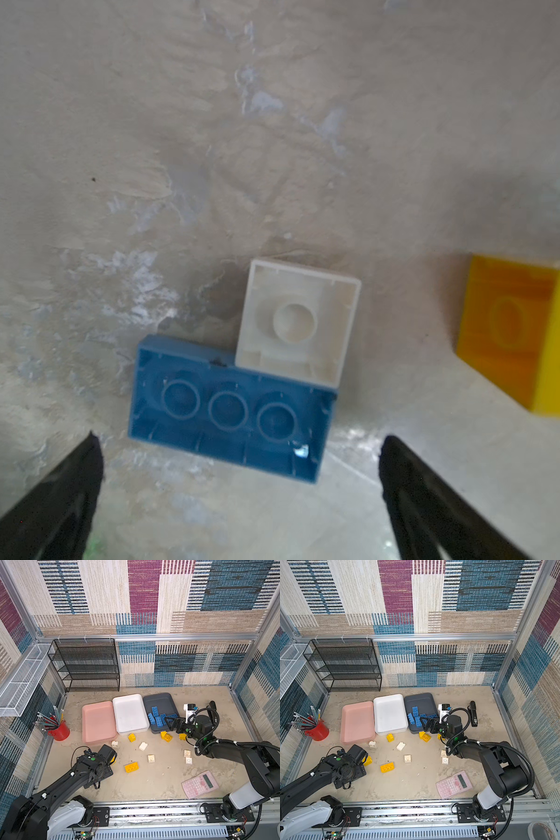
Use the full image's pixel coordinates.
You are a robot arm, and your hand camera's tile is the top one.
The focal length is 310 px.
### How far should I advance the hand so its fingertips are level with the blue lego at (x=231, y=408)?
1.1cm

